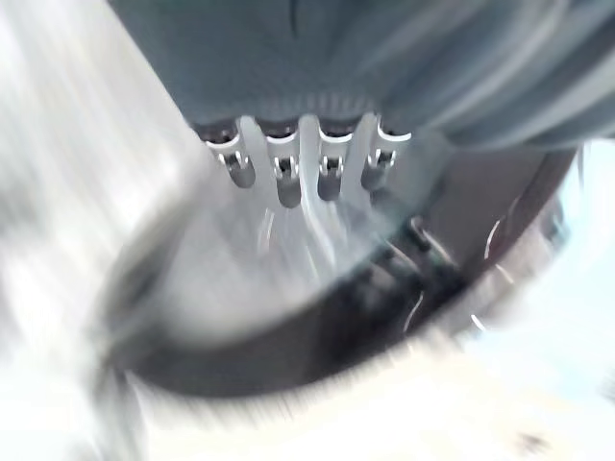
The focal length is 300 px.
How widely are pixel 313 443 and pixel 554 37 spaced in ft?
0.872

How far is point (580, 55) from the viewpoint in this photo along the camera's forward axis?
0.231ft

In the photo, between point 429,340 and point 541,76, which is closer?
point 541,76

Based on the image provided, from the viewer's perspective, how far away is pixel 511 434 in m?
0.238

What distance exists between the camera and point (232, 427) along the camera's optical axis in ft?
0.783

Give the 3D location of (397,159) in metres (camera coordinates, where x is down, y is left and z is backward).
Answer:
(-0.084, -0.080, -0.288)

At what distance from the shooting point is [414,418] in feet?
0.784

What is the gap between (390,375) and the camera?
25.1 cm

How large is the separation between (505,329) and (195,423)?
0.270 meters

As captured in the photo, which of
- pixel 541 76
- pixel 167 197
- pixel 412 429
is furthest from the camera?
pixel 167 197

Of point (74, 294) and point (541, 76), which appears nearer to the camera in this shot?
point (541, 76)

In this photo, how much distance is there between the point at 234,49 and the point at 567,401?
341 mm

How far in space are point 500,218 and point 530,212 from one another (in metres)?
0.024

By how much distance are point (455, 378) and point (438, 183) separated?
173 millimetres

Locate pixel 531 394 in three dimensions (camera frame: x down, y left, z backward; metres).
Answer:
(0.120, -0.179, -0.247)

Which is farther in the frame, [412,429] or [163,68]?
[412,429]

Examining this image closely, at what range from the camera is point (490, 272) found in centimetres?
25.3

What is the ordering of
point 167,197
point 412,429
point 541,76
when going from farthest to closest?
1. point 167,197
2. point 412,429
3. point 541,76

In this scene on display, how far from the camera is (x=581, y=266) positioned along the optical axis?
261 mm

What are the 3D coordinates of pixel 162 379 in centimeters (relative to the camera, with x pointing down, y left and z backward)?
(11.2, 12.8, -25.6)

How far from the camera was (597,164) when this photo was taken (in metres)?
0.249

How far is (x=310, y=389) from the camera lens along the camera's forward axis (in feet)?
0.807

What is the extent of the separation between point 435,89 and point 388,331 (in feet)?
0.749
